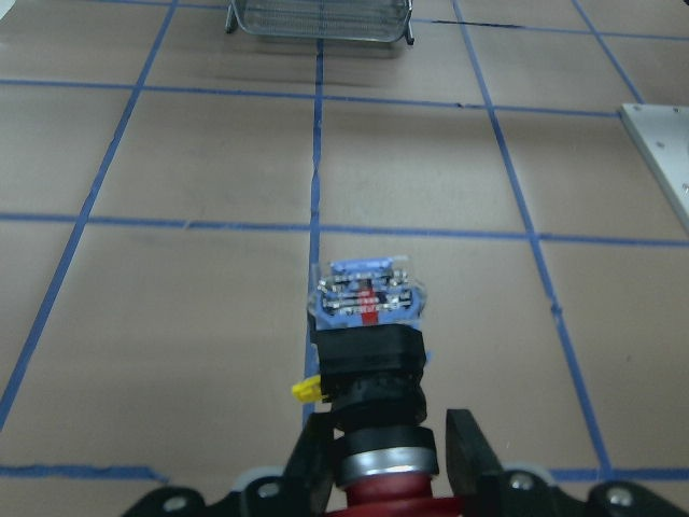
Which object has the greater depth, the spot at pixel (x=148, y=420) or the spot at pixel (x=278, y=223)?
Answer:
The spot at pixel (x=278, y=223)
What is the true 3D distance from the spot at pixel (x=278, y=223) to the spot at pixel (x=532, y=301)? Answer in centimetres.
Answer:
27.5 centimeters
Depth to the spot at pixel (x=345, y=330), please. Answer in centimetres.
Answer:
17.1 centimeters
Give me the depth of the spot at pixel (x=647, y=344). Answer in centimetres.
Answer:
48.0 centimeters
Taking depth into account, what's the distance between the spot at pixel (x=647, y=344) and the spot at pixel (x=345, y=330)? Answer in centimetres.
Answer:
42.7 centimeters
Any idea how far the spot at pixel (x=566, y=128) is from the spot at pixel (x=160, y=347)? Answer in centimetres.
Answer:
59.5 centimeters
